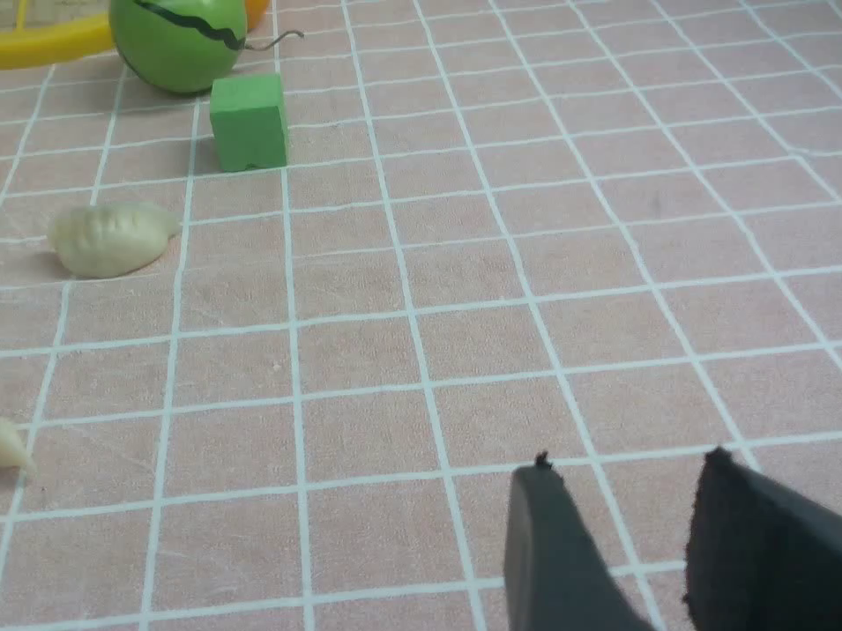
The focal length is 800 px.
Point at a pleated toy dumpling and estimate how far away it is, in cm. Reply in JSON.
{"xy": [108, 239], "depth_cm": 34.9}
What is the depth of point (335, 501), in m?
0.262
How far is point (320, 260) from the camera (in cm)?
35.2
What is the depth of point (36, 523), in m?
0.266
